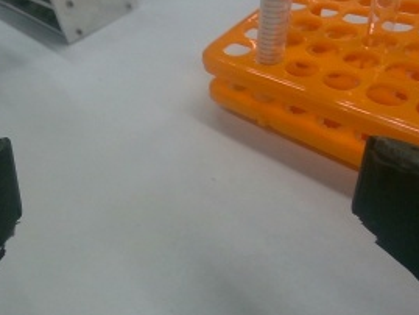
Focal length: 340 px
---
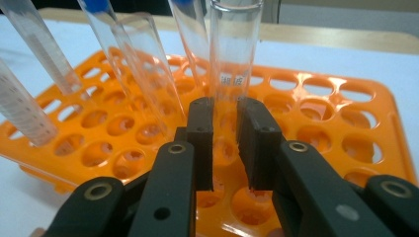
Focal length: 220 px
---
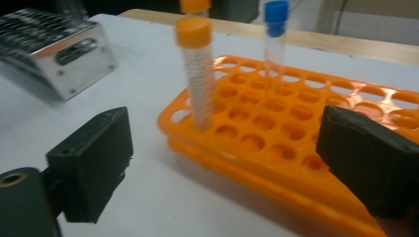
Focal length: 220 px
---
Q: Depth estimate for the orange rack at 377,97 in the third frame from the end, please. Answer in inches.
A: 7.2 inches
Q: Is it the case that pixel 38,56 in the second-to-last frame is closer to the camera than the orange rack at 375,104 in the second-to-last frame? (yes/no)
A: No
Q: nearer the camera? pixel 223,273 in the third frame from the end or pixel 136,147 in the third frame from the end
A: Pixel 223,273 in the third frame from the end
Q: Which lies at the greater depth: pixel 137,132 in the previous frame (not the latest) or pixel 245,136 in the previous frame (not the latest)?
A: Pixel 137,132 in the previous frame (not the latest)
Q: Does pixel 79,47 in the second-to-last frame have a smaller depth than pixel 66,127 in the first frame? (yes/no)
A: No
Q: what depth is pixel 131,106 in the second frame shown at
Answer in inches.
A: 5.8 inches
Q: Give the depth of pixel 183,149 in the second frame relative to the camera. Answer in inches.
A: 2.8 inches
